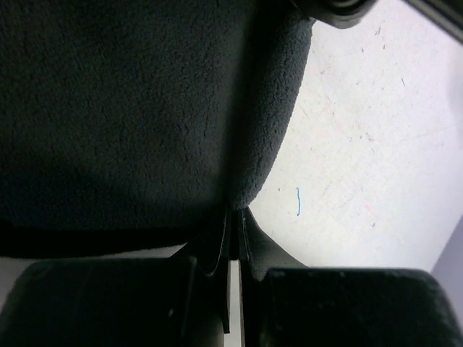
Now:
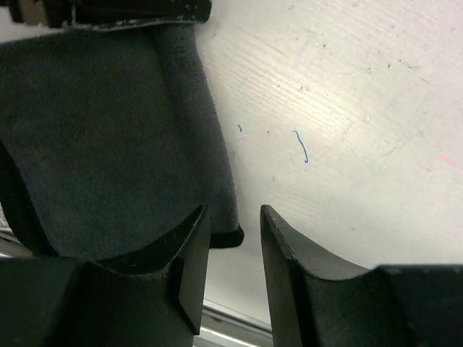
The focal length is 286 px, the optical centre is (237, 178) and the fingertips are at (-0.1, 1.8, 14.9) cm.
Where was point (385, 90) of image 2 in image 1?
[354, 156]
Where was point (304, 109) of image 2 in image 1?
[308, 167]
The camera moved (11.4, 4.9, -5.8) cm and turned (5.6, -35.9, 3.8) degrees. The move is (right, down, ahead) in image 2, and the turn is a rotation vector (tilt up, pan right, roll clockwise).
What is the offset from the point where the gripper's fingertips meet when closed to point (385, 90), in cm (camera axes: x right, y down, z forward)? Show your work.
Same point in image 1: (354, 156)
Lens distortion: small
Corrected for the turn = (354, 156) rotated by (-5.6, 35.9, -3.8) degrees = (692, 157)
Shift in x = 692 − 385 = 307 px
Pixels from centre = 692 − 237 = 455 px
Depth = (focal length × move right − pixels from centre × move ahead) ÷ shift = (286 × 11.4 − 455 × (-5.8)) ÷ 307 = (3260.4 − (-2639)) ÷ 307 = 5899.4 ÷ 307 = 19.2 cm
Right of the camera ≈ 10.1 cm
Down from the camera ≈ -5.9 cm
From the fingertips = (right, down, depth) − fingertips = (10.1, -5.9, 19.2) − (-0.1, 1.8, 14.9) = (10.2, -7.7, 4.3) cm
Is that point where the fingertips would close? no
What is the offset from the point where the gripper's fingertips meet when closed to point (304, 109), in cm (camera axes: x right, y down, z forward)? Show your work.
Same point in image 1: (308, 167)
Lens distortion: small
Corrected for the turn = (308, 167) rotated by (-5.6, 35.9, -3.8) degrees = (575, 182)
Shift in x = 575 − 304 = 271 px
Pixels from centre = 575 − 237 = 338 px
Depth = (focal length × move right − pixels from centre × move ahead) ÷ shift = (286 × 11.4 − 338 × (-5.8)) ÷ 271 = (3260.4 − (-1960.4)) ÷ 271 = 5220.8 ÷ 271 = 19.3 cm
Right of the camera = (x − centre x) × depth ÷ focal length = (304 − 237) × 19.3 ÷ 286 = 4.5 cm
Down from the camera = (y − centre y) × depth ÷ focal length = (109 − 178) × 19.3 ÷ 286 = -4.7 cm
From the fingertips = (right, down, depth) − fingertips = (4.5, -4.7, 19.3) − (-0.1, 1.8, 14.9) = (4.6, -6.5, 4.4) cm
Is that point where the fingertips would close? no
